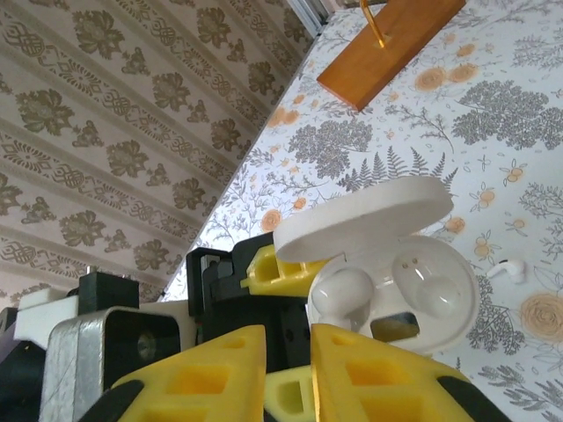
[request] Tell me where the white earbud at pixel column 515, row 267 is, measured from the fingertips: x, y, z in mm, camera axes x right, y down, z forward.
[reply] (213, 17, 223)
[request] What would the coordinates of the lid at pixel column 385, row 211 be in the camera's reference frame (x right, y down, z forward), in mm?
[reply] (30, 0, 103)
